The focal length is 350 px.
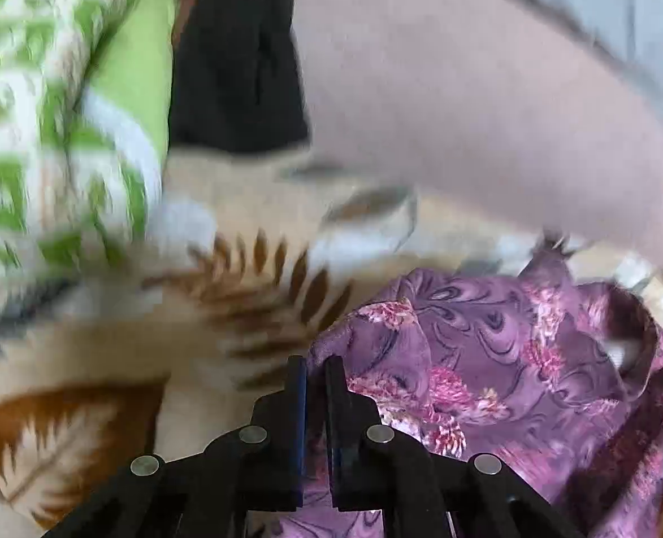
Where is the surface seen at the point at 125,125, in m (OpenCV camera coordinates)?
(-0.108, -0.078, 0.151)

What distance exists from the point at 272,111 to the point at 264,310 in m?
0.13

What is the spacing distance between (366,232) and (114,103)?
0.638ft

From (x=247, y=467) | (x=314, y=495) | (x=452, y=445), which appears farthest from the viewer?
(x=452, y=445)

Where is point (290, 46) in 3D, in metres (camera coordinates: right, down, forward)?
(-0.024, -0.146, 0.193)

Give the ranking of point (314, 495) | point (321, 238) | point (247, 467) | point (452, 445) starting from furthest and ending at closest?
point (321, 238), point (452, 445), point (314, 495), point (247, 467)

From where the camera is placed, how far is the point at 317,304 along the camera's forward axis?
0.757 feet

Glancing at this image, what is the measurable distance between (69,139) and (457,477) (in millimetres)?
192

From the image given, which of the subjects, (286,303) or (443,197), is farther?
(443,197)

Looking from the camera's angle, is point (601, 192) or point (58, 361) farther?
point (601, 192)

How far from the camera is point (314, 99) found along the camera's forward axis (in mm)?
216

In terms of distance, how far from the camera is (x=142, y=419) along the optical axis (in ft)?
0.54

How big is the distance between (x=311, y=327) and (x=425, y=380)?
0.333 feet

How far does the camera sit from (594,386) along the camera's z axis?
0.18 m

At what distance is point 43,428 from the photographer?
0.445 ft

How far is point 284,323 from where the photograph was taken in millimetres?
218

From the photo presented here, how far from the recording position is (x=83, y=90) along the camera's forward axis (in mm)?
124

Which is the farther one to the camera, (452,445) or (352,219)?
(352,219)

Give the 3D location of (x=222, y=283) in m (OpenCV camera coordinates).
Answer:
(-0.071, 0.009, 0.221)

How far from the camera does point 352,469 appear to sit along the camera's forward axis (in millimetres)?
69

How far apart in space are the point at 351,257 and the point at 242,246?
7.9 centimetres

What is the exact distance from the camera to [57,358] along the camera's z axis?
0.522ft

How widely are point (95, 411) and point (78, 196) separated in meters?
0.12
